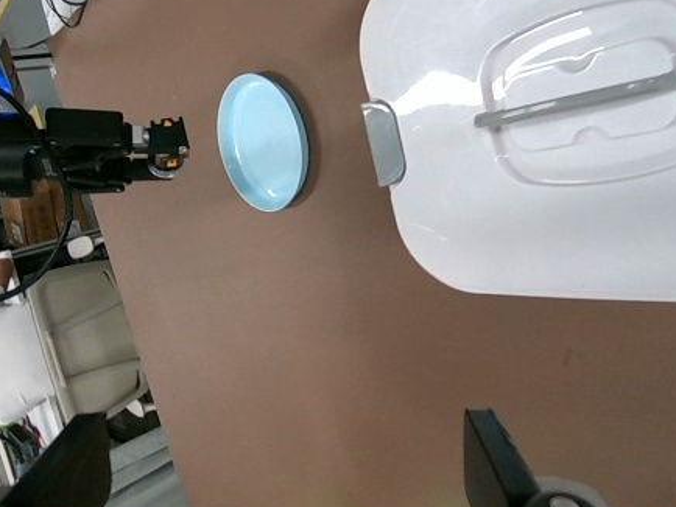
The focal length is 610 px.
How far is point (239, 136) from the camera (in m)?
0.856
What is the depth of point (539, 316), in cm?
57.1
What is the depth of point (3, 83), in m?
0.455
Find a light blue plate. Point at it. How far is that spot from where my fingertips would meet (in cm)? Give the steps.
Where the fingertips would meet: pixel (286, 422), depth ≈ 16.4 cm
Light blue plate: pixel (262, 129), depth ≈ 81.2 cm
Forward = object depth − fingertip depth = 81.2 − 16.4 = 64.8 cm
Right of the fingertips ≈ -7.5 cm
Down from the fingertips ≈ -15.8 cm
Distance = √(forward² + right² + down²) = √(64.8² + (-7.5)² + (-15.8)²) = 67.1 cm
